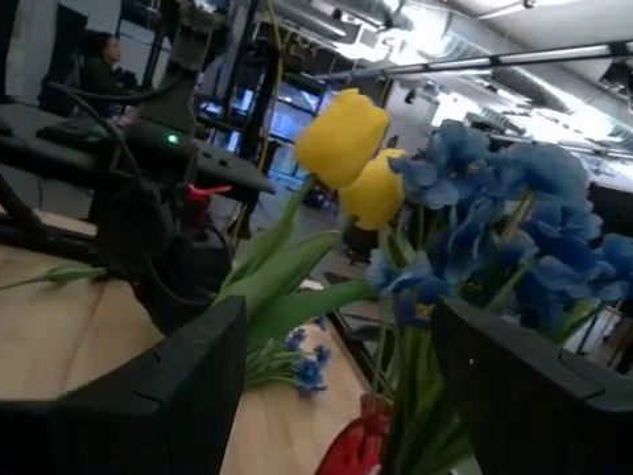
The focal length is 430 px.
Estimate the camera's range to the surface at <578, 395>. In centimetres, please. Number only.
6
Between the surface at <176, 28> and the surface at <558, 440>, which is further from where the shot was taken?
surface at <176, 28>
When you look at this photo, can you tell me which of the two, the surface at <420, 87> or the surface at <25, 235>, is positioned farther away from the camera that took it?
surface at <420, 87>
